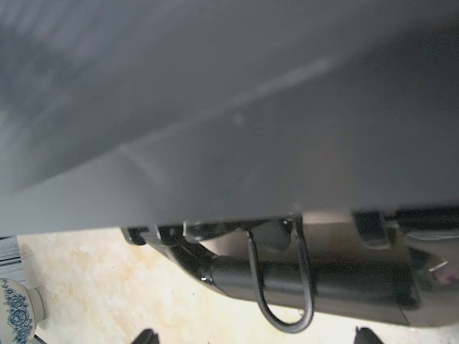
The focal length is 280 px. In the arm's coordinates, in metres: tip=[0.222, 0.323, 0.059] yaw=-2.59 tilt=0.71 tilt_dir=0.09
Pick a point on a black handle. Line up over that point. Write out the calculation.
Black handle: at (308, 284)
Going straight down, the gripper lands at: (293, 298)
Gap right in the picture ≈ 0.007 m
Gap up in the picture ≈ 0.008 m
Picture right, in the arm's axes = (cos(yaw), sin(yaw)) = (cos(-2.59), sin(-2.59)) = (-0.852, -0.524)
Picture up, in the arm's axes = (-sin(yaw), cos(yaw)) = (0.524, -0.852)
Move = gap right · picture right + gap up · picture up = 0.007 · (-0.852, -0.524) + 0.008 · (0.524, -0.852) = (-0.002, -0.010) m
New position = tip + move = (0.222, 0.323) + (-0.002, -0.010) = (0.220, 0.313) m
Distance to move = √((-0.002)² + (-0.010)²) = 0.010 m
Lined up before the move (within 0.02 m)? 0.010 < 0.02, so yes
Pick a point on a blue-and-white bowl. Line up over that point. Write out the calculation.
Blue-and-white bowl: at (9, 316)
Going straight down, the gripper lands at: (293, 298)
Gap right in the picture ≈ -0.400 m
Gap up in the picture ≈ -0.171 m
Picture right, in the arm's axes = (cos(yaw), sin(yaw)) = (cos(-2.59), sin(-2.59)) = (-0.852, -0.524)
Picture up, in the arm's axes = (-sin(yaw), cos(yaw)) = (0.524, -0.852)
Move = gap right · picture right + gap up · picture up = -0.400 · (-0.852, -0.524) + (-0.171) · (0.524, -0.852) = (0.251, 0.355) m
New position = tip + move = (0.222, 0.323) + (0.251, 0.355) = (0.473, 0.678) m
Distance to move = √(0.251² + 0.355²) = 0.435 m
Lined up before the move (within 0.02 m)? 0.435 ≥ 0.02, so no
